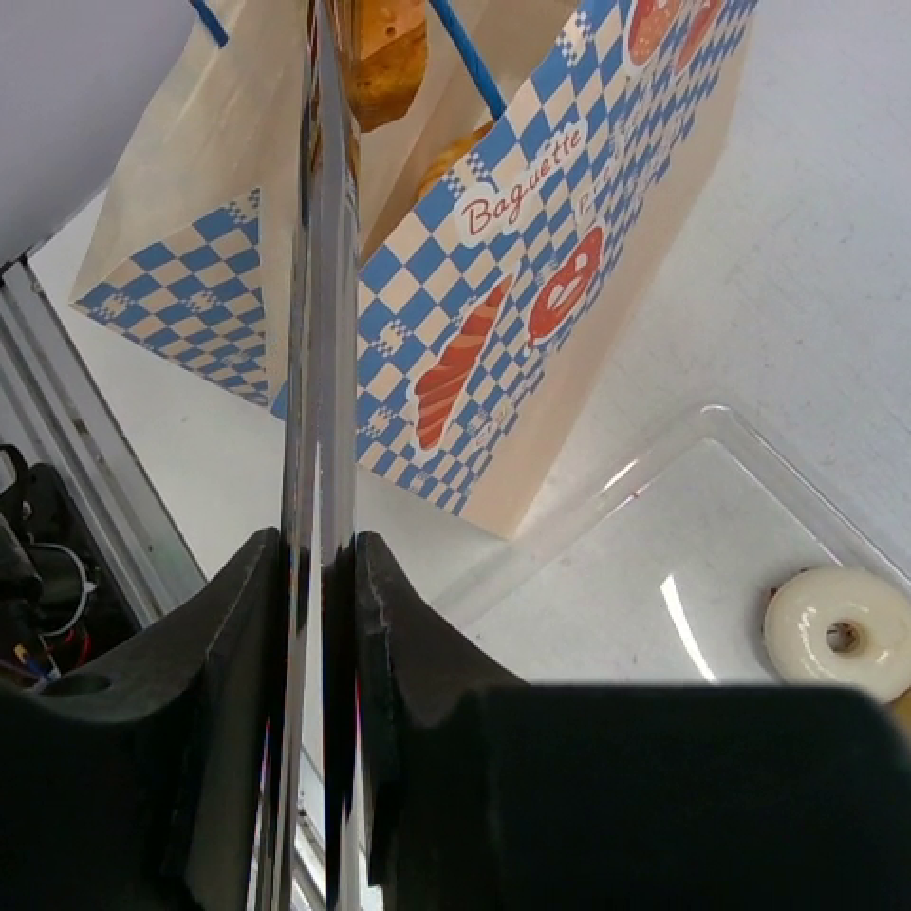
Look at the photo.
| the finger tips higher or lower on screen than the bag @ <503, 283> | Lower. |
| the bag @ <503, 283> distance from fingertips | 5.7 inches. |
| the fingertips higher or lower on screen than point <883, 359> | Lower. |
